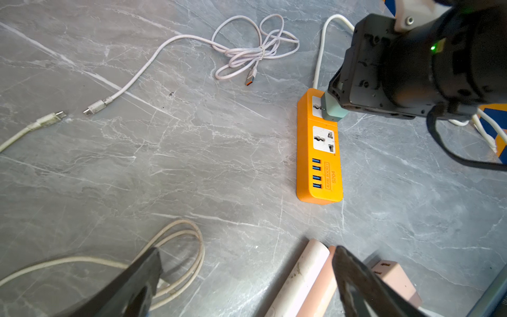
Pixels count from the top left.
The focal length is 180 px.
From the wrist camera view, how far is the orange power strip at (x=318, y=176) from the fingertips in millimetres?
Distance from the claw tips to the orange power strip at (x=318, y=176) is estimated at 161 mm.
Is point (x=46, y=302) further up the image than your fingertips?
No.
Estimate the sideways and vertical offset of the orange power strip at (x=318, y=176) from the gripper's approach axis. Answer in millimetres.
The in-plane displacement from the gripper axis to the orange power strip at (x=318, y=176) amounts to 89 mm right and 36 mm down.
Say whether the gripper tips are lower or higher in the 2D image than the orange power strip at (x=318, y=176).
In the 2D image, the gripper tips appear lower than the orange power strip at (x=318, y=176).
